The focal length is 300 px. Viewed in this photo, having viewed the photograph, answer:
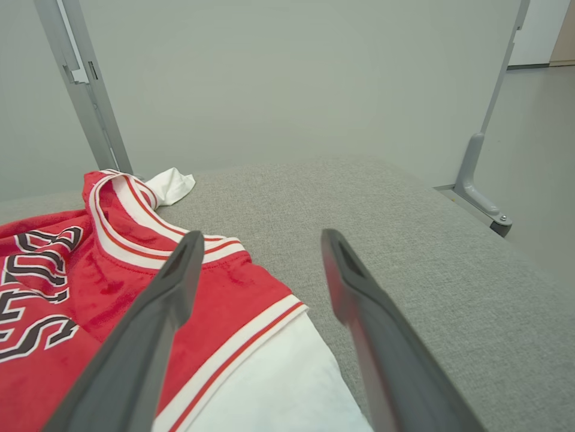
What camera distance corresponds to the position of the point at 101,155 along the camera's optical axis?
2.134 ft

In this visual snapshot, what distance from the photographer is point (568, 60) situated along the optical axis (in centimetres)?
262.3

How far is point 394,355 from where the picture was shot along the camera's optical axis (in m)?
0.069

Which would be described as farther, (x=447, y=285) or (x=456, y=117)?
(x=456, y=117)

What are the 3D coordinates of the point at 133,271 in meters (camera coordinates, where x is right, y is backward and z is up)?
(-0.122, -0.223, -0.044)

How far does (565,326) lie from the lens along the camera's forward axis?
223 mm

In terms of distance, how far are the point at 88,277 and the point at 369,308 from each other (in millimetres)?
239

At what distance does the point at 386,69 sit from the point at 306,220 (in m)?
0.582

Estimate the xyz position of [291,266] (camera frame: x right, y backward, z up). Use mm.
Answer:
(4, -259, -44)

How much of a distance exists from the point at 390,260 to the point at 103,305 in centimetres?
23.7

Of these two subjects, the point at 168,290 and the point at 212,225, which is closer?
the point at 168,290

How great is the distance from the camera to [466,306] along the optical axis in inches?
9.22

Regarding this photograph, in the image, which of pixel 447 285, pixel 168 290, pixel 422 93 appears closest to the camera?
pixel 168 290

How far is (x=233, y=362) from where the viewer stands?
0.590ft

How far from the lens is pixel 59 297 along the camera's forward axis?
0.698 feet

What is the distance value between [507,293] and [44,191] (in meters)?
0.868

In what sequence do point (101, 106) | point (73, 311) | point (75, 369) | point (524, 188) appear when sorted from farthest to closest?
1. point (524, 188)
2. point (101, 106)
3. point (73, 311)
4. point (75, 369)

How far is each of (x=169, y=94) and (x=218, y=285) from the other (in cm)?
55.9

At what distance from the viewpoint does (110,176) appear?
278 millimetres

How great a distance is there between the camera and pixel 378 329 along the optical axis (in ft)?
0.245

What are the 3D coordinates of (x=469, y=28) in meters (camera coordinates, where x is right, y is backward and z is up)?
(0.419, -0.717, 0.433)

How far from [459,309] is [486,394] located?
61 millimetres

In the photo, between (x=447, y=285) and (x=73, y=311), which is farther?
(x=447, y=285)
